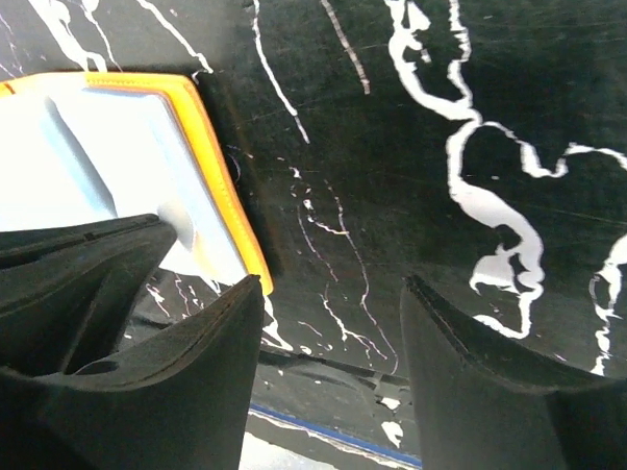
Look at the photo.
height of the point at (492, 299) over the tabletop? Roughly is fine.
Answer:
Approx. 0 mm
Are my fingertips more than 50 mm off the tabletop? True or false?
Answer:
False
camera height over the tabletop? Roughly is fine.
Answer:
Approx. 109 mm
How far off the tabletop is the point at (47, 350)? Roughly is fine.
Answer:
Approx. 79 mm
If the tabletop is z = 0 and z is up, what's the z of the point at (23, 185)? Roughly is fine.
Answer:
Approx. 25 mm
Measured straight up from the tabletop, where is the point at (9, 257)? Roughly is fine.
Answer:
Approx. 68 mm
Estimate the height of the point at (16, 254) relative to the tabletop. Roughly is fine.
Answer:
Approx. 66 mm
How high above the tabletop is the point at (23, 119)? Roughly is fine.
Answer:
Approx. 18 mm
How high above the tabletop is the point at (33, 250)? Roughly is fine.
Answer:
Approx. 61 mm
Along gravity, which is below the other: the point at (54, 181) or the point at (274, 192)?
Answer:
The point at (274, 192)
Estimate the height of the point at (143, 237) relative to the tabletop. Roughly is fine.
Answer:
Approx. 28 mm
